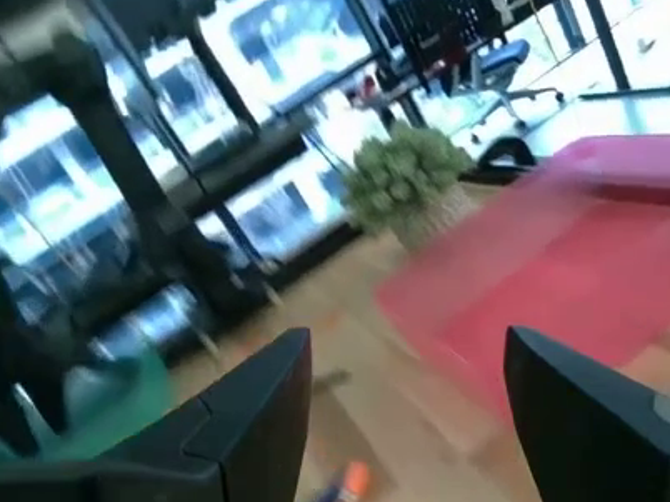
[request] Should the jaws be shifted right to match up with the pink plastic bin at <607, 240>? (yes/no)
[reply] Yes
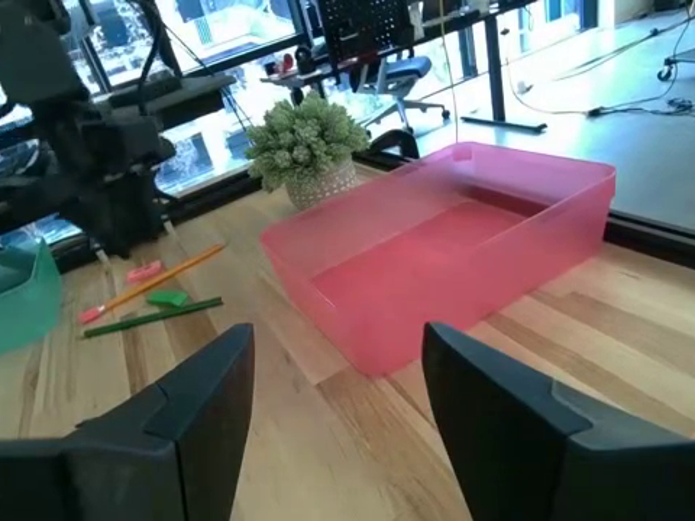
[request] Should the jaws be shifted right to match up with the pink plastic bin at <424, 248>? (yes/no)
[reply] Yes
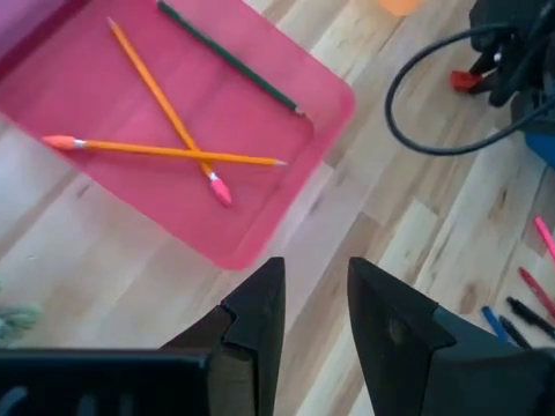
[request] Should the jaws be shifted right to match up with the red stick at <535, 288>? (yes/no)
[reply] Yes
